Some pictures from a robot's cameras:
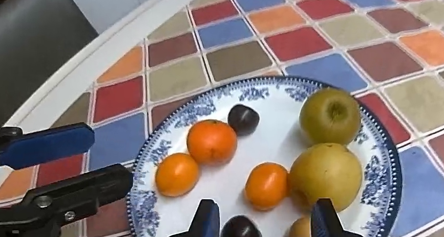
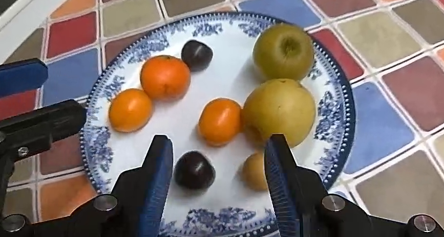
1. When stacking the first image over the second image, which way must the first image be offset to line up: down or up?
Up.
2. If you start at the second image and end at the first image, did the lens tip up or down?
Up.
